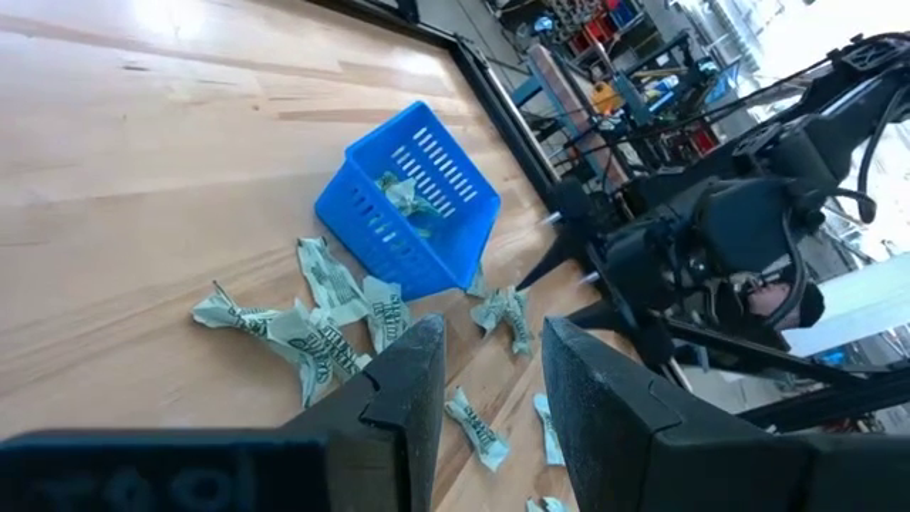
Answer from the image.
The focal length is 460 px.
- Is the blue basket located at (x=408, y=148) positioned less than 80 centimetres from the arm's fingertips? Return JSON.
- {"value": true}
